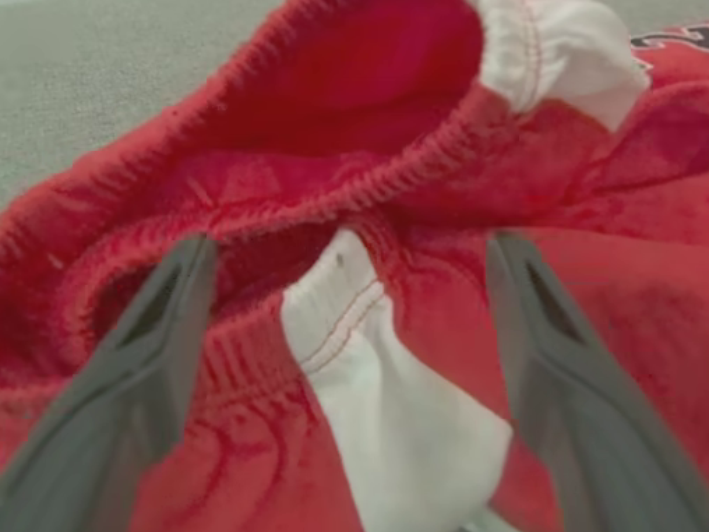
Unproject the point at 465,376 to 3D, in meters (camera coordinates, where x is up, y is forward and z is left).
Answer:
(-0.022, 0.138, -0.022)

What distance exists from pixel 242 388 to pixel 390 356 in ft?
0.098

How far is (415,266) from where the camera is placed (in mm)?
147

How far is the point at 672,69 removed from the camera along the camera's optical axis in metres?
0.214

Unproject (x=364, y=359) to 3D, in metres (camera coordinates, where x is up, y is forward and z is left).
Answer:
(-0.019, 0.138, -0.002)

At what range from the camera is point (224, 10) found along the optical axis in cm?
30.7

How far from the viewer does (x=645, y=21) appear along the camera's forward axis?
0.308 metres

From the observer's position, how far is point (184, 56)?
27.3 cm

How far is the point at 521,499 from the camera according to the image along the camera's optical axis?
0.139m

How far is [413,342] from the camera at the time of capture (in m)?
0.140

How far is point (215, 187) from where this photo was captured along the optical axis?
14.1 centimetres

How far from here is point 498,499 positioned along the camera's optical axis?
141 millimetres

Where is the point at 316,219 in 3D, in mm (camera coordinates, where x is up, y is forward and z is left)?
(9, 135, 8)

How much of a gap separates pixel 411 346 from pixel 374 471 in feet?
0.083

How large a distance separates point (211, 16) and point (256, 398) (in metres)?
0.222
